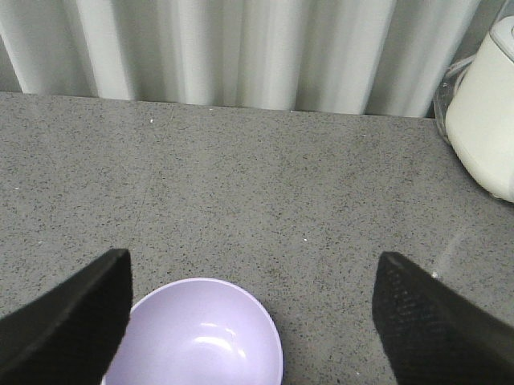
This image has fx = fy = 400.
Which way should the end effector shift to line up with the bowl seen at (x=198, y=330), left or right? Left.
Along the line the hand is pointing, how far ahead of the fingertips does the bowl seen at (x=198, y=330) lie? About 18.8 cm.
